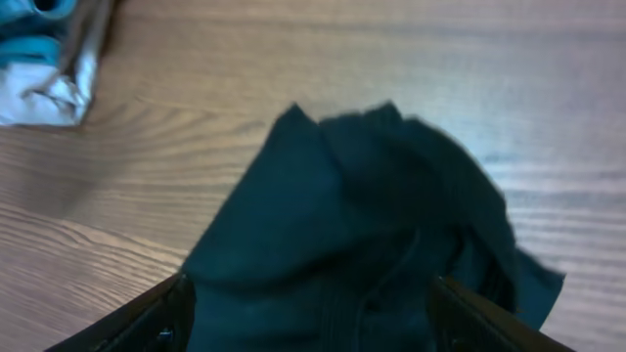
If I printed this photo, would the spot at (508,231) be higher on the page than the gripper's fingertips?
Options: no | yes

yes

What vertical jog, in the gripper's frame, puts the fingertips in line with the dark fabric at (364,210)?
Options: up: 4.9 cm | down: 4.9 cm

down: 4.9 cm

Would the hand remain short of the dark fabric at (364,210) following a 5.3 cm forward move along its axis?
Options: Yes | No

Yes

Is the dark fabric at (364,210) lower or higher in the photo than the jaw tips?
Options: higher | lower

higher

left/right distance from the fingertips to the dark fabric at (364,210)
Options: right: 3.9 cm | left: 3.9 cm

right: 3.9 cm

